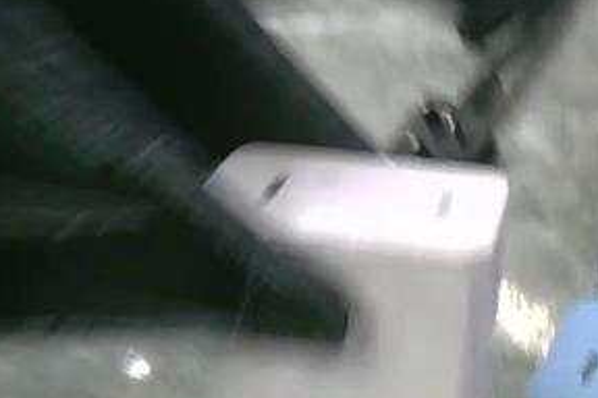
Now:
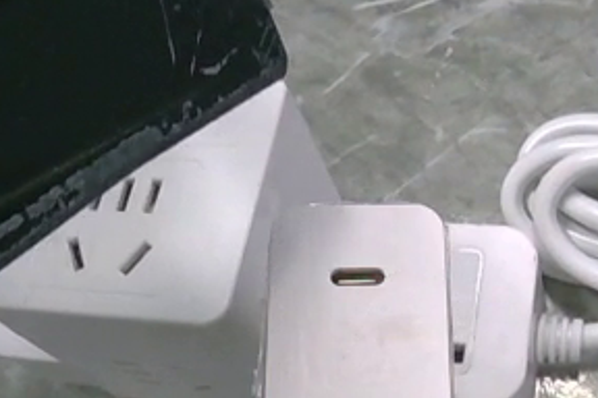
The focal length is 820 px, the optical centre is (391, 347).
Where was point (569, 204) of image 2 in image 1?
out of view
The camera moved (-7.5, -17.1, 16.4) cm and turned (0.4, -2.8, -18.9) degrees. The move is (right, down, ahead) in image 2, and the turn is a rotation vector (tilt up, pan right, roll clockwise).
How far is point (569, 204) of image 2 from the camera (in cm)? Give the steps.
Match in image 1: out of view, so can't triangulate
Depth by eye ≈ 21.4 cm
